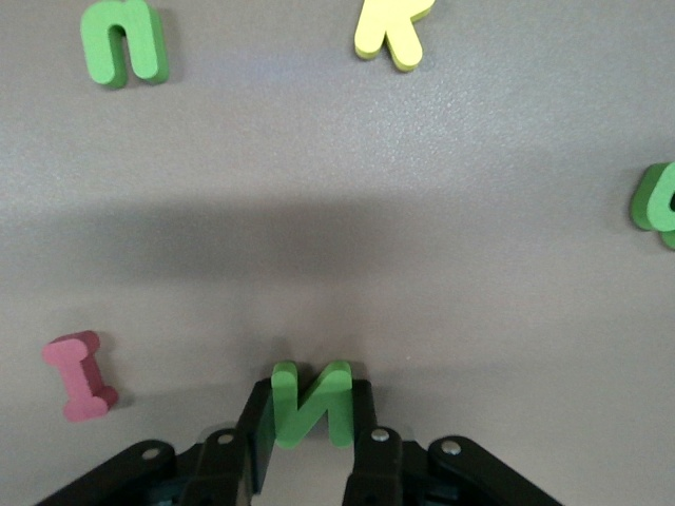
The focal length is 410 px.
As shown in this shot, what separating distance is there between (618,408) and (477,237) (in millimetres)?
87

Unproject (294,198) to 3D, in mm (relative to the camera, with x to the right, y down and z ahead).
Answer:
(-16, -20, 143)

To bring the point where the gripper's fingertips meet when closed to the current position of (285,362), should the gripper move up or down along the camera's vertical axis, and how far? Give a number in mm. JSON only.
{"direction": "up", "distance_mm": 19}

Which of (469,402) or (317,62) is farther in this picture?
(469,402)

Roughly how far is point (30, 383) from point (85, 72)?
0.393ft

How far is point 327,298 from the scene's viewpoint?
0.489 ft

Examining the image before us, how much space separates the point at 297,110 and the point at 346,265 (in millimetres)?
56

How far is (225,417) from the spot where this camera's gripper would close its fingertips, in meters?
0.034

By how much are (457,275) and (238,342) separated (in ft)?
0.276

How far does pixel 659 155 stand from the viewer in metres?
0.137

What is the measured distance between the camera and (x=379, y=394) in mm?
155

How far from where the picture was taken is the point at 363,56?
0.435ft

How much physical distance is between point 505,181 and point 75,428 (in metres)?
0.189

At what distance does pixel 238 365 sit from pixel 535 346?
111mm

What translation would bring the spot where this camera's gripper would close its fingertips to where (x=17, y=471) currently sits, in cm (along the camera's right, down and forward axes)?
(-12.1, 2.9, 0.2)

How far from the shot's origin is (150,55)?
0.129 metres

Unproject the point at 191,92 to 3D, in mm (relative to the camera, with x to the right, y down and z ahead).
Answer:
(-50, -55, 137)

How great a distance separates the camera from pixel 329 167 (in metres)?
0.141

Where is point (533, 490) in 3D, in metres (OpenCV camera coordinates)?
(0.044, 0.054, 0.092)

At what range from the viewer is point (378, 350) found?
152 millimetres

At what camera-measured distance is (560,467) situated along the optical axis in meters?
0.159

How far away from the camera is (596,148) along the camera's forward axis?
5.40 inches

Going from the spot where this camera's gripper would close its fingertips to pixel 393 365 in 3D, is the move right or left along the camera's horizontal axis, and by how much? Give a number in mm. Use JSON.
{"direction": "right", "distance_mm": 31}

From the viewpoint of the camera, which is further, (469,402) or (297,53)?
(469,402)
